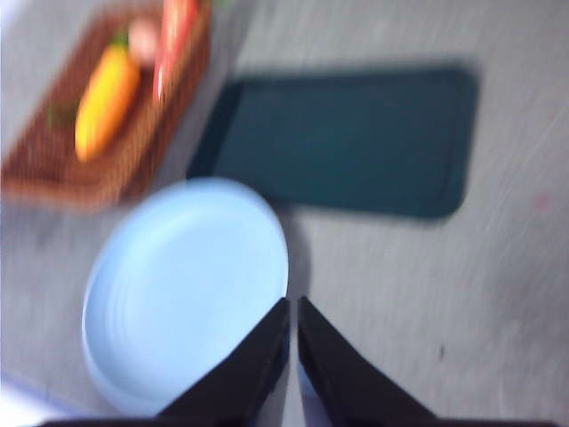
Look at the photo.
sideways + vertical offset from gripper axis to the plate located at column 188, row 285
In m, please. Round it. Shift 0.09 m left and 0.12 m down.
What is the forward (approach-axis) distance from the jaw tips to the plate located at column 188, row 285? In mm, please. Something like 209 mm.
